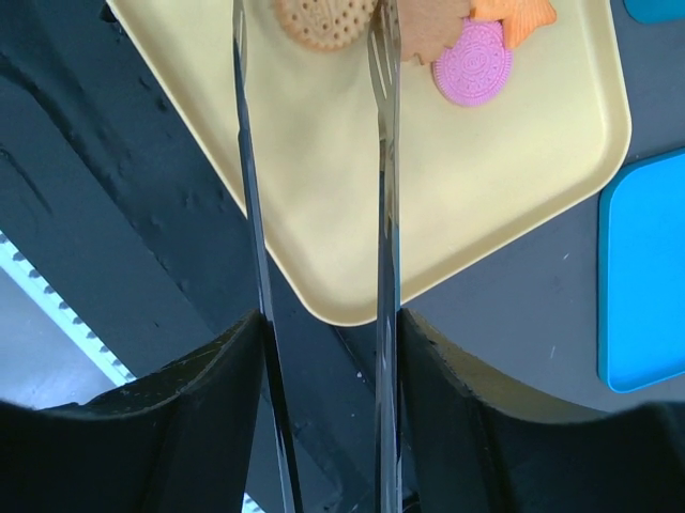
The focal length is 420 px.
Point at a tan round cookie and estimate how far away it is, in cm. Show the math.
Location: (321, 21)
Edges: (280, 25), (366, 25)
Apparent size = 366 - 280 = 86 px
True size: about 4.0 cm
Depth = focal length * true size / apparent size = 420 * 4.0 / 86 = 19.5 cm
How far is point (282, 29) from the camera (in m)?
0.201
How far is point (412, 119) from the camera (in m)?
0.229
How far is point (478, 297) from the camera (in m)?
0.284
